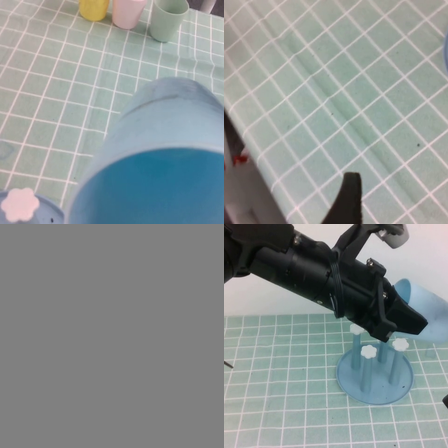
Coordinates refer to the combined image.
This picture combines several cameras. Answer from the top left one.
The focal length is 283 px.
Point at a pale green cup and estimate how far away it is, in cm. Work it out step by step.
Pixel: (169, 19)
Endpoints: (151, 17), (181, 22)
Size in pixels = √((181 - 151)² + (22 - 17)²) = 30 px
True size ≈ 6.6 cm
Distance from the camera = focal length × true size / size in pixels = 283 × 6.6 / 30 = 62.3 cm
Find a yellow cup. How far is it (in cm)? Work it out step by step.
Pixel: (93, 9)
Endpoints: (79, 10), (107, 10)
Size in pixels = 107 - 79 = 28 px
True size ≈ 5.9 cm
Distance from the camera = focal length × true size / size in pixels = 283 × 5.9 / 28 = 59.6 cm
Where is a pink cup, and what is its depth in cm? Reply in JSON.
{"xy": [127, 12], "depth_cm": 60.7}
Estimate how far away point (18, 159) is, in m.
0.420
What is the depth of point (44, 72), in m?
0.524
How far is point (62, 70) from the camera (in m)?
0.536
